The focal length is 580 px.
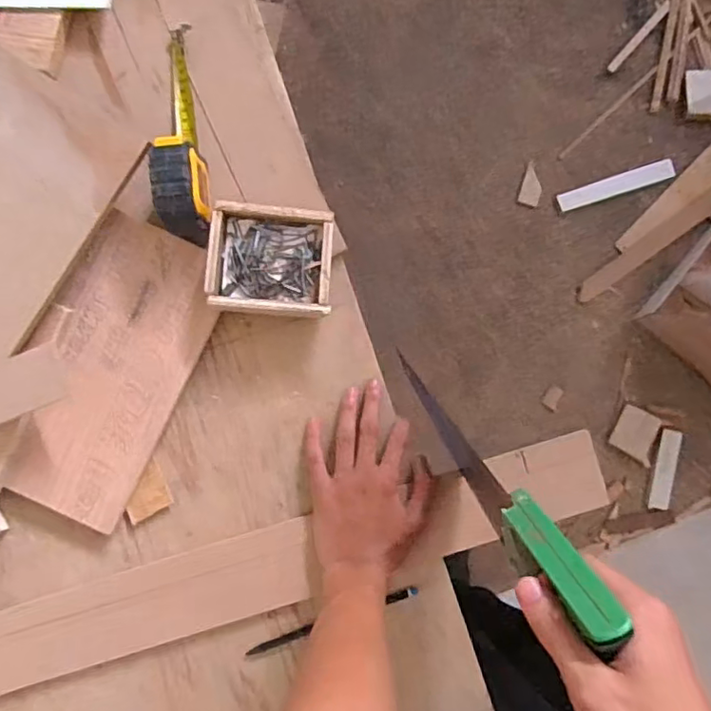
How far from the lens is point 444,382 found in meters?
1.350

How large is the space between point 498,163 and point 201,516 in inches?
42.16

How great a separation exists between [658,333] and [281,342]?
1041 millimetres

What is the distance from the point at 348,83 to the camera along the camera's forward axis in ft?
4.504

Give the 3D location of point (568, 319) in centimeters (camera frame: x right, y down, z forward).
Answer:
(48.5, -8.1, 132.3)

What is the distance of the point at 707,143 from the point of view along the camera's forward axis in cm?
130.2

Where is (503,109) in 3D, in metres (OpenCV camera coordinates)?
(0.340, -0.565, 1.338)

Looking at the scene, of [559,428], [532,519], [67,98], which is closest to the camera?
[532,519]

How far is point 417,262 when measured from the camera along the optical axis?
1.342 meters

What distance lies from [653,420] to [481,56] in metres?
0.910

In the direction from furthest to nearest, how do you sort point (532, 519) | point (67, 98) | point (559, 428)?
point (559, 428) > point (67, 98) > point (532, 519)

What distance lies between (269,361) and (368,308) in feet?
2.744

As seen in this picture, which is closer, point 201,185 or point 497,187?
point 201,185

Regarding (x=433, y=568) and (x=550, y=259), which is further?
(x=550, y=259)

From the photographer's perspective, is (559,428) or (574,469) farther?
(559,428)

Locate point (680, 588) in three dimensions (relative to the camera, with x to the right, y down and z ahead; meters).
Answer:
(0.698, 0.502, 1.253)

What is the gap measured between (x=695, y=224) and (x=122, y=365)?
1.262m

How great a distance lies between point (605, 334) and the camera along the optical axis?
131.6 cm

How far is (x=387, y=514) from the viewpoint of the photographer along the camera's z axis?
516 millimetres

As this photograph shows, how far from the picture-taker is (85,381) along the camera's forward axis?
53.7 cm

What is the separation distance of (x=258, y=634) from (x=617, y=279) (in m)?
1.114

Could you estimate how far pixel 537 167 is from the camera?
1315 millimetres

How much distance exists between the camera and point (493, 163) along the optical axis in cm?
131.5
